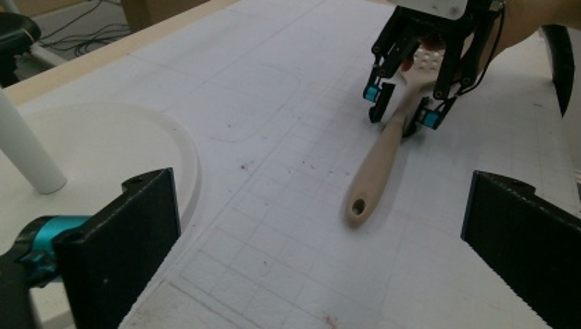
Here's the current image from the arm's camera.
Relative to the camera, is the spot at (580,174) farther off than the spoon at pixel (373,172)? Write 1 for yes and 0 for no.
1
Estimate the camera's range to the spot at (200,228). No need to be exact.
211 millimeters
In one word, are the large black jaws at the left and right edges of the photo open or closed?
open
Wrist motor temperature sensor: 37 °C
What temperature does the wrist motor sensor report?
37 °C
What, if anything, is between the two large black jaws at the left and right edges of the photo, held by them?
nothing
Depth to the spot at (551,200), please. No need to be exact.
247 millimeters
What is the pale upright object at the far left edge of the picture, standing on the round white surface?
a white pole
